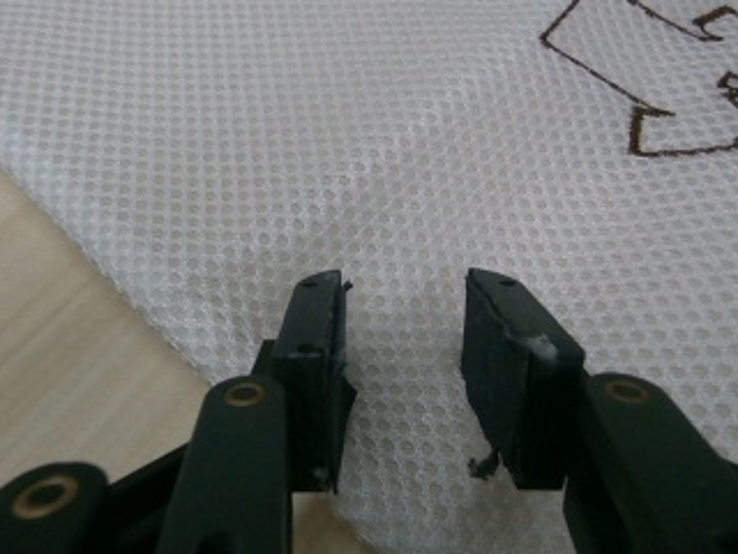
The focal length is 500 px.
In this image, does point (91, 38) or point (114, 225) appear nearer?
point (114, 225)

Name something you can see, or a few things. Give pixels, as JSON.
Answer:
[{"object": "mesh bag", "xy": [453, 148]}]

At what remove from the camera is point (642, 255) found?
0.112 meters

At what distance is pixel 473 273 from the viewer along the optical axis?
95mm

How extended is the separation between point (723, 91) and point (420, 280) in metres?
0.107

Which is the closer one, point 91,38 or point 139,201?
point 139,201

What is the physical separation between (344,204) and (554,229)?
0.163ft

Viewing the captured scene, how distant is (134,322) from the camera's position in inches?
4.77

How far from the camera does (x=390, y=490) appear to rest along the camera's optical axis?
0.090m

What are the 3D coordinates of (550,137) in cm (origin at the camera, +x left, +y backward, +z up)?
(-4.9, -13.5, 3.8)

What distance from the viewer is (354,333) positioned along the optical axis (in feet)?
0.333

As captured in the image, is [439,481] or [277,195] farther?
[277,195]

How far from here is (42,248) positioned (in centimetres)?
12.7

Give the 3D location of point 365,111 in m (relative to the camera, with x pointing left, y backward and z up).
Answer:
(0.001, -0.136, 0.045)

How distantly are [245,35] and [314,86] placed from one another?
0.032m

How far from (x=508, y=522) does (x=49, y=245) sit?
12.6cm

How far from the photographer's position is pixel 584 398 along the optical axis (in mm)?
69

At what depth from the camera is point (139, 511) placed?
0.062m
